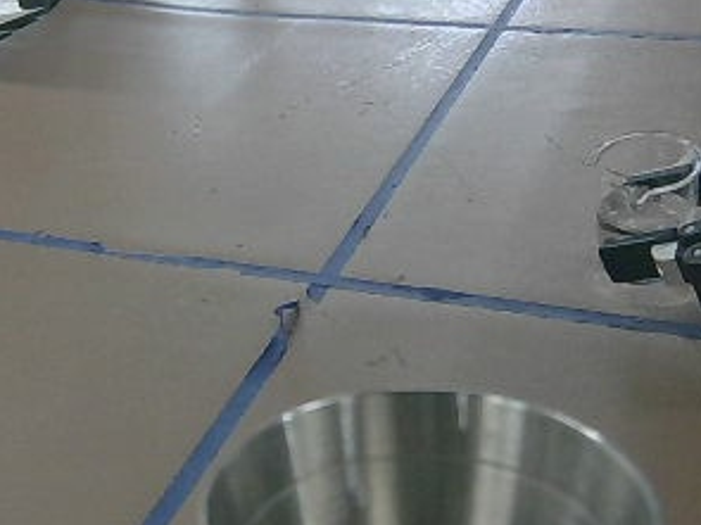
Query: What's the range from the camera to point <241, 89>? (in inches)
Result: 31.5 inches
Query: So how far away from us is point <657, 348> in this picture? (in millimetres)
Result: 497 millimetres
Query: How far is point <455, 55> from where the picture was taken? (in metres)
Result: 0.836 metres
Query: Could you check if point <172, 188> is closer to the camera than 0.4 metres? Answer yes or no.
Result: no
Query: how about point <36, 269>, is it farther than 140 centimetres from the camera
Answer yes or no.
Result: no
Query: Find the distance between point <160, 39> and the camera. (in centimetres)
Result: 90.4 centimetres
